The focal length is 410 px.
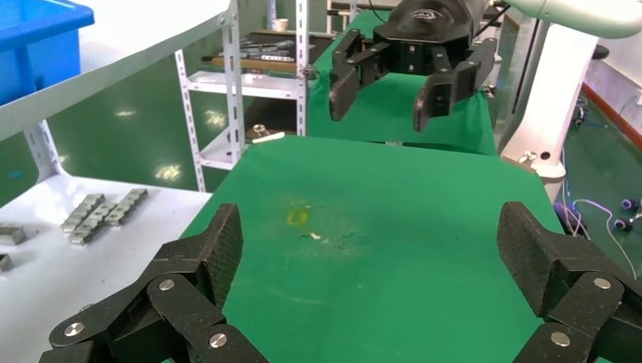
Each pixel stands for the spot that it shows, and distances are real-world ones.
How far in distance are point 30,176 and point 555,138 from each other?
2.447m

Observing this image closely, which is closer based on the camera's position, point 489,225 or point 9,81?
point 9,81

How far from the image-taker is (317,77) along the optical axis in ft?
4.430

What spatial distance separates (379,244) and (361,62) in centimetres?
32.8

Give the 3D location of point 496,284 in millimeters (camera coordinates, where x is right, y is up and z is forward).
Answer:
(231, -136, 520)

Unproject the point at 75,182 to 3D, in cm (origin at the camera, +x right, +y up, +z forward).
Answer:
(-48.1, -0.3, 81.5)

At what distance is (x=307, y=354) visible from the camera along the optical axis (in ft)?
1.416

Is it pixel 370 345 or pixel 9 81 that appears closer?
pixel 9 81

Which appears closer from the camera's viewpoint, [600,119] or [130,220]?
[130,220]

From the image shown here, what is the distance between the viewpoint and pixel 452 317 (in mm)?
474

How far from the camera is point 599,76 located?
3.025m

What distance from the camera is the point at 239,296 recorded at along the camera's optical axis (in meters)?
0.493

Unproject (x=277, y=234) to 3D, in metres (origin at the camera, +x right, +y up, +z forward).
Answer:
(-0.062, -0.076, 0.587)

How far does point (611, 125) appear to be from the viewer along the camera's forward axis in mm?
2825

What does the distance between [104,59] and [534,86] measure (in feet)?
5.149

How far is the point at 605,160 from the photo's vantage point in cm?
241.0

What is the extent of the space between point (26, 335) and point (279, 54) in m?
1.322

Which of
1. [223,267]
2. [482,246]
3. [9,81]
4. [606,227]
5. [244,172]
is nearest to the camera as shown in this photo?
[223,267]

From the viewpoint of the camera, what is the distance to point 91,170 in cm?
215.1

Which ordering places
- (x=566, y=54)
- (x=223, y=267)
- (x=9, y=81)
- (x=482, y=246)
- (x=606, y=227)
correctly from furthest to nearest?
(x=606, y=227), (x=566, y=54), (x=482, y=246), (x=9, y=81), (x=223, y=267)

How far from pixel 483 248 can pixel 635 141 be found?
273.1 cm

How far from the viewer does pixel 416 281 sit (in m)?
0.520

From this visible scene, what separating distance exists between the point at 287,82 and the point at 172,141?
118.8cm
